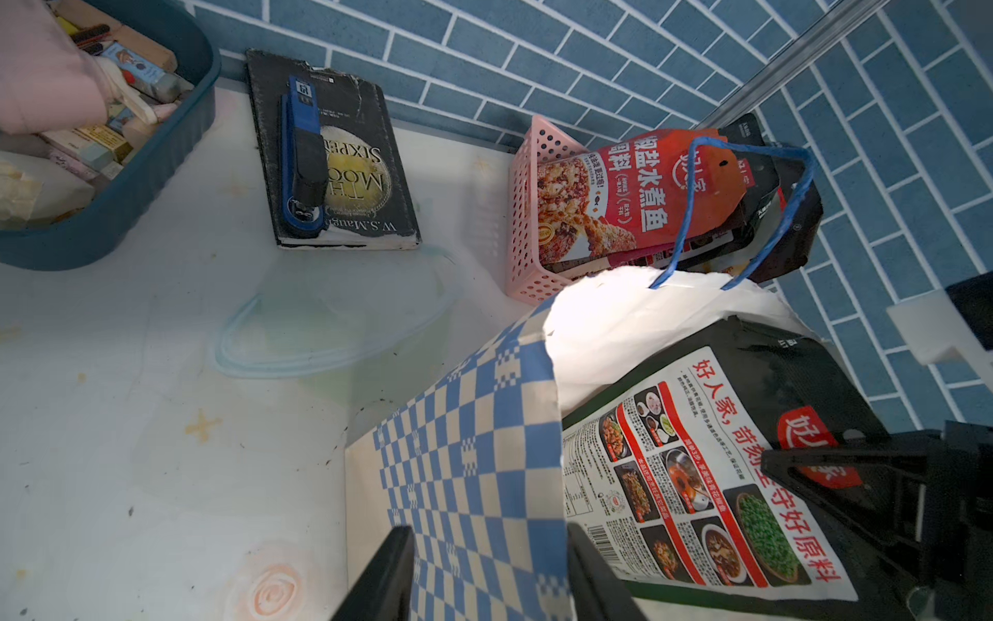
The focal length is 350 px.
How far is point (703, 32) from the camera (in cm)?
50.9
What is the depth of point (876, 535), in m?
0.172
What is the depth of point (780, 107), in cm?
61.7
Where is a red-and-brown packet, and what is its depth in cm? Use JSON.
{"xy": [612, 195], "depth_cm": 45.3}
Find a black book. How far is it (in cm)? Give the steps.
Position in the image: (363, 216)
Edges: (318, 69), (349, 247)
Apparent size = sqrt((349 - 318)**2 + (247 - 69)**2) = 181 px
Actual size ~ 20.9 cm
Distance from the camera = focal length * actual size / apparent size = 350 * 20.9 / 181 = 40.4 cm
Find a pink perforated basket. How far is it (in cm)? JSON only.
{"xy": [532, 285], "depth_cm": 44.9}
